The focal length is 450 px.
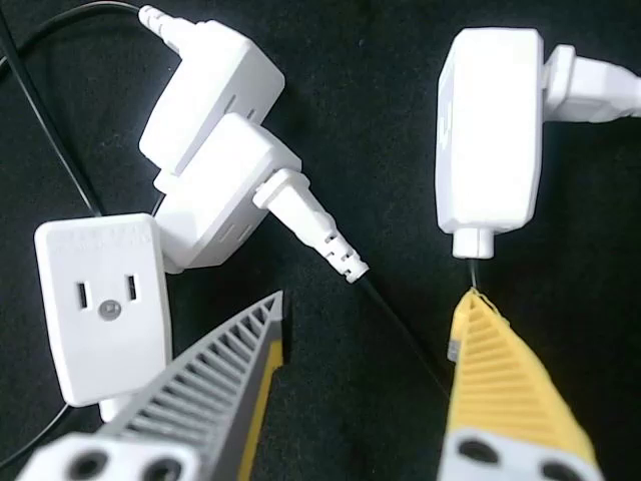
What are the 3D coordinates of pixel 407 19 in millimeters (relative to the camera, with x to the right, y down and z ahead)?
(32, -71, 150)

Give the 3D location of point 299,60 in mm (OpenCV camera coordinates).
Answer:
(-4, -61, 161)

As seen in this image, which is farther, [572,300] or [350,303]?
[350,303]

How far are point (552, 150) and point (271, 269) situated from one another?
93mm

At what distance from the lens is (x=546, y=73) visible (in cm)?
11.3

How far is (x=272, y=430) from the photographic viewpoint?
0.147 meters

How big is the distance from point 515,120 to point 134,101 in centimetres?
14.5

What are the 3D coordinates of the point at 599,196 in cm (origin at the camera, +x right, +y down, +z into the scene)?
(7.9, -1.0, 12.5)

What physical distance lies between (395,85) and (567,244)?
0.071 metres

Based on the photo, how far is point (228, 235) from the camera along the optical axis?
144mm

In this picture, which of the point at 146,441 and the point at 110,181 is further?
the point at 110,181

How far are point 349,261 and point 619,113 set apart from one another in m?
0.078

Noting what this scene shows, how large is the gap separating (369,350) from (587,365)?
5.9 cm

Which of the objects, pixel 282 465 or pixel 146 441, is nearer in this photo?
pixel 146 441

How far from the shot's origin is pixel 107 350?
4.72 inches

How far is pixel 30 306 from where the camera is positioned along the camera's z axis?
0.189 meters

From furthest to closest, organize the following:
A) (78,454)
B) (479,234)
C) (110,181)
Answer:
(110,181) → (479,234) → (78,454)

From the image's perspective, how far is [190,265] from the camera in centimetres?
14.2

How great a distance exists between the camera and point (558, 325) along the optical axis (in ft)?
0.408

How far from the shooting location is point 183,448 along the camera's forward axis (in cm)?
7.3

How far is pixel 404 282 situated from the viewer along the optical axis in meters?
0.139

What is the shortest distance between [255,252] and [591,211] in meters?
0.102

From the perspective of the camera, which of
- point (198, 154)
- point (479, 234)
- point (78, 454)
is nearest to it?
point (78, 454)
